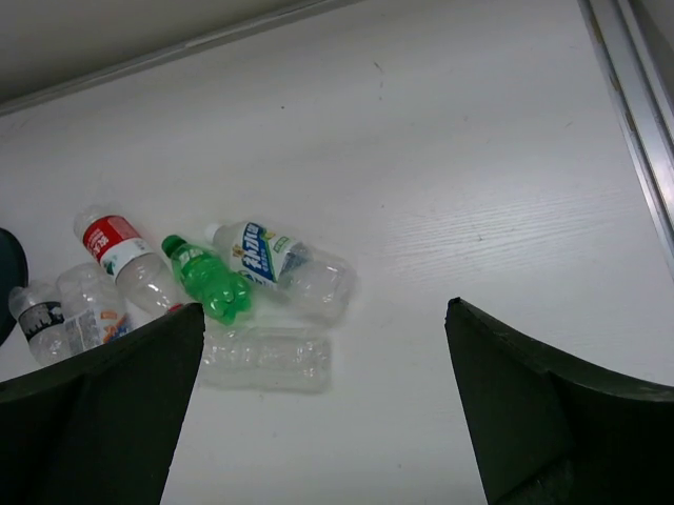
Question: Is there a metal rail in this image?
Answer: yes

